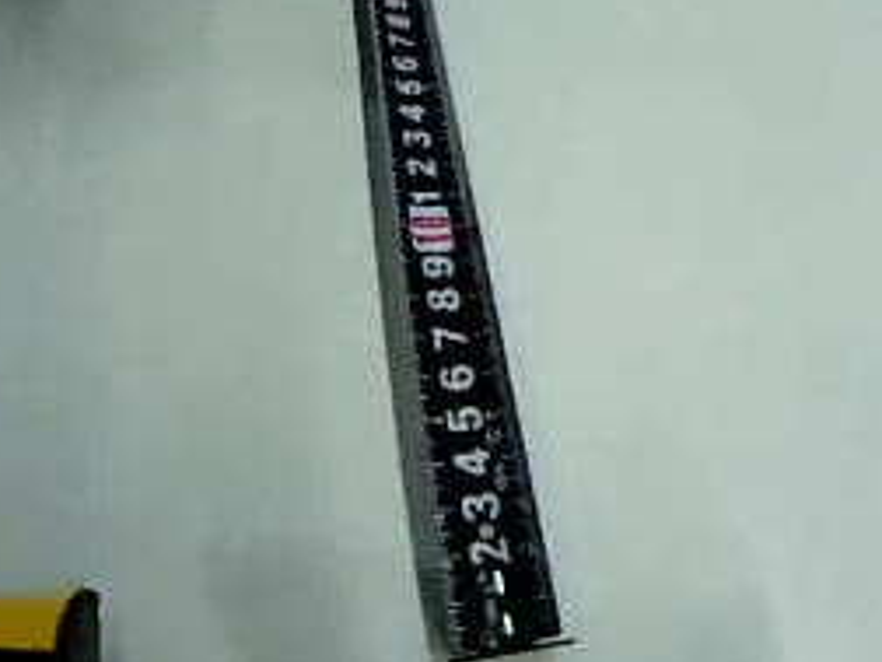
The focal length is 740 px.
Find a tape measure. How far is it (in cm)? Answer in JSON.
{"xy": [484, 558], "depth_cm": 14.3}
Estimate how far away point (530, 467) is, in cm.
16.8
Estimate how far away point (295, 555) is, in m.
0.156
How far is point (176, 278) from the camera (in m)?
0.190
